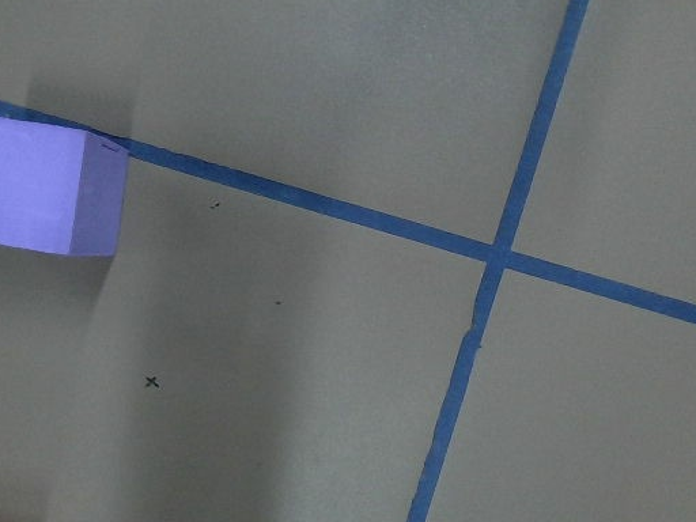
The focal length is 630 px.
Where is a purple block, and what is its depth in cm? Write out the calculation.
Pixel: (40, 186)
Opposite edges: (30, 248), (49, 126)
Size in pixels = sqrt((49 - 30)^2 + (248 - 126)^2) = 123 px
Real size: about 5.8 cm
Depth = focal length * real size / size in pixels = 630 * 5.8 / 123 = 29.7 cm
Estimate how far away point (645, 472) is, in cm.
34.8
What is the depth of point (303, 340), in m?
0.352
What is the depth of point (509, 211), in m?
0.346
